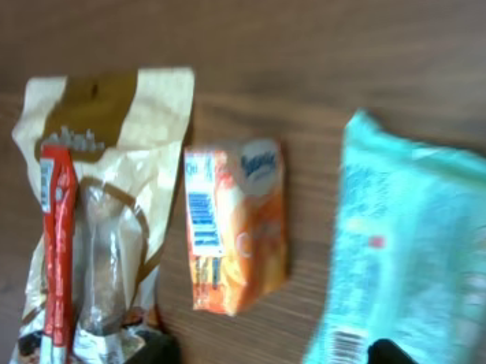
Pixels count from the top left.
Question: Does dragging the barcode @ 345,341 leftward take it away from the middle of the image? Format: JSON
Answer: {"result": "no"}

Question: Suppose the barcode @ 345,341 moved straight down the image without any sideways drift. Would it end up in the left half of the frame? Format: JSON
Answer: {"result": "no"}

